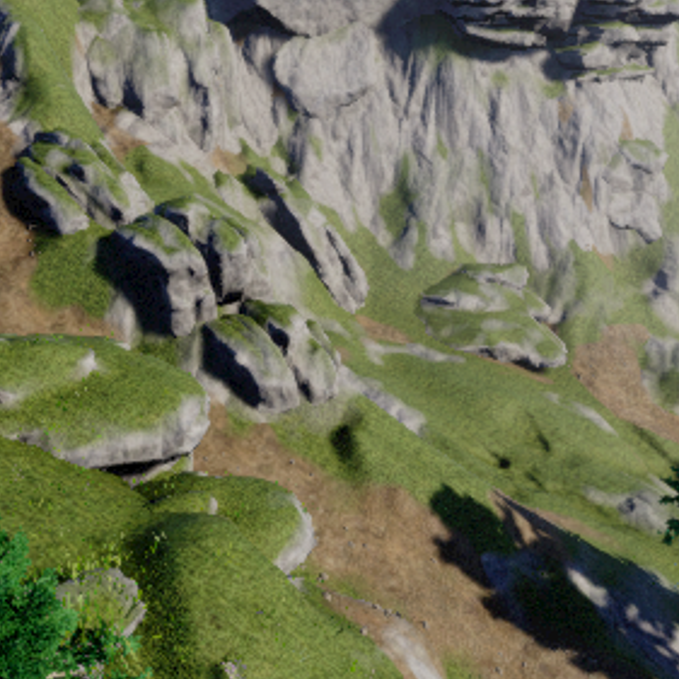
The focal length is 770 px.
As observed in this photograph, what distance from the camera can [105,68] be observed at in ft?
186

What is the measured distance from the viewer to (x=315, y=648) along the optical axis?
21.3 metres

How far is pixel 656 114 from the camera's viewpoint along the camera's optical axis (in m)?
79.1

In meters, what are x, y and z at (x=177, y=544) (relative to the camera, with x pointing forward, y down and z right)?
(21.33, 5.25, -4.40)

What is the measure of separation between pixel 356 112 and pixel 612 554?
4199cm

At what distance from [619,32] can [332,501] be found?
5830 centimetres

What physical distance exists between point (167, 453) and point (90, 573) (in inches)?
274

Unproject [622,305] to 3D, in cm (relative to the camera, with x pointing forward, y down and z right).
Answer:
(7204, -368, 2387)

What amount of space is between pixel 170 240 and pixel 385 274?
3285 centimetres

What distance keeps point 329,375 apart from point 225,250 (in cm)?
789

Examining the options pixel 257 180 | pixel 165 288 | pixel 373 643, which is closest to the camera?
pixel 373 643

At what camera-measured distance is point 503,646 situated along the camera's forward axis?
113 feet

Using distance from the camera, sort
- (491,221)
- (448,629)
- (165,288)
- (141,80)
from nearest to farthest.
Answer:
(448,629)
(165,288)
(141,80)
(491,221)

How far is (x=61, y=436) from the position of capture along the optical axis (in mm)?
24803

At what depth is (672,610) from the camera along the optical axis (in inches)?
1569

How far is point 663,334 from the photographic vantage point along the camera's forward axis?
71.7 metres

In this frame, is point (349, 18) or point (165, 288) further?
point (349, 18)

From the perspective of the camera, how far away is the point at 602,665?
34616mm

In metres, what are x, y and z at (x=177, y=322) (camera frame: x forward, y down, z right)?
(37.86, -0.96, -8.07)

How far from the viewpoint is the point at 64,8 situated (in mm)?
55619

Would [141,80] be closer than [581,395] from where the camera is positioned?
Yes

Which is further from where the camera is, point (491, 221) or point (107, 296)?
point (491, 221)

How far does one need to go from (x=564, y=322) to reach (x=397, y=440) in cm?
3519
